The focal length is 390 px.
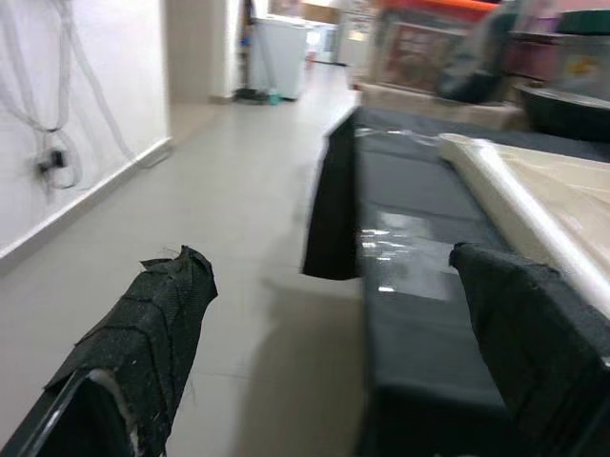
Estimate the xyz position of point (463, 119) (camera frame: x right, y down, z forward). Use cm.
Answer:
(50.8, -35.7, 126.9)

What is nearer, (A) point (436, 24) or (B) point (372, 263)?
(B) point (372, 263)

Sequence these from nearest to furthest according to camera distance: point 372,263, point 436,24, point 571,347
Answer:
point 571,347, point 372,263, point 436,24

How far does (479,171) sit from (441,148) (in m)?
0.14

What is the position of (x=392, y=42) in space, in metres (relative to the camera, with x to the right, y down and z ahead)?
(0.267, -0.594, 1.235)

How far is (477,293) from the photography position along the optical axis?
0.09m

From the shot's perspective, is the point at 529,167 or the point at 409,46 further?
the point at 409,46

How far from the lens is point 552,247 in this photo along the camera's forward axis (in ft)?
1.25

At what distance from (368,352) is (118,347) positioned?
9.17 inches

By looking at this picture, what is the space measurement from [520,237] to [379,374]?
272mm

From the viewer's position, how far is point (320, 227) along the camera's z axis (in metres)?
1.04

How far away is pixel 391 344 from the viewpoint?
0.902ft

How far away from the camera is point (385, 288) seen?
0.33 m

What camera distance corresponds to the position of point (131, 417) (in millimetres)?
64

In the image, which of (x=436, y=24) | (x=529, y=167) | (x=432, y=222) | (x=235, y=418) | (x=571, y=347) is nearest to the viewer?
(x=571, y=347)

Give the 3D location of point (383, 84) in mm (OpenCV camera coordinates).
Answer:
(251, -482, 1297)

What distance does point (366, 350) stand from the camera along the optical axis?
0.913 feet

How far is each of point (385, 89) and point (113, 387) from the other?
52.09 inches

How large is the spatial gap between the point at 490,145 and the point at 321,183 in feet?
1.47

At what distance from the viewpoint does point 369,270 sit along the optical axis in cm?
35.2

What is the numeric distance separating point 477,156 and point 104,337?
0.64 metres

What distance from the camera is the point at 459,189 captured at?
1.838ft

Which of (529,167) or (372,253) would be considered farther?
(529,167)
